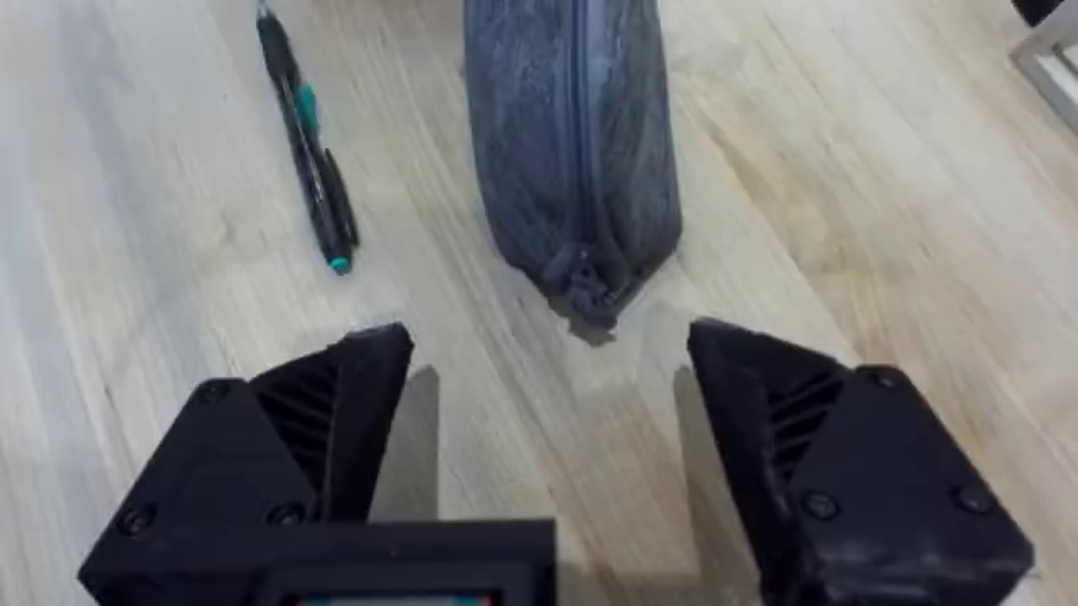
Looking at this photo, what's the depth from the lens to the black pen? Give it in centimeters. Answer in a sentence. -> The range from the camera to the black pen is 25.9 centimeters.
